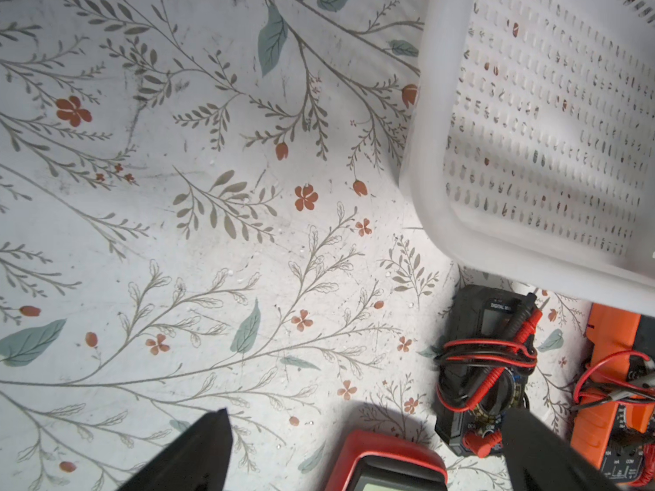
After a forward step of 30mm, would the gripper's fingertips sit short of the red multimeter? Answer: Yes.
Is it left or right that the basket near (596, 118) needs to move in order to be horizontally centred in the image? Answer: Left.
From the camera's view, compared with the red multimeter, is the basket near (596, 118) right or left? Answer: Right.
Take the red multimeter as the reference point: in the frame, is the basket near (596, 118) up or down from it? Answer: Up.
